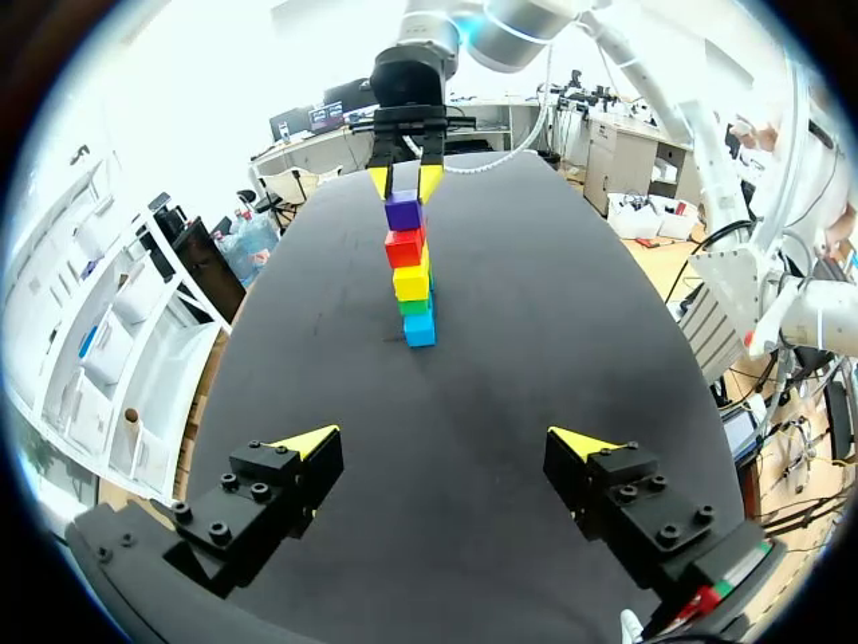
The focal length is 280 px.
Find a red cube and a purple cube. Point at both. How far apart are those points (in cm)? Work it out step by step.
Red cube: pixel (404, 244), depth ≈ 25.2 cm
Purple cube: pixel (404, 208), depth ≈ 24.4 cm
Gap in the image plane ≈ 3.4 cm
Depth gap = 25.2 - 24.4 = 0.8 cm
Total distance = √(gap in the image plane² + depth gap²) = √(3.4² + 0.8²) = 3.5 cm
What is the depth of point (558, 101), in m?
1.719
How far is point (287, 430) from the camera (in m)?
0.268
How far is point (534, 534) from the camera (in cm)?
18.3
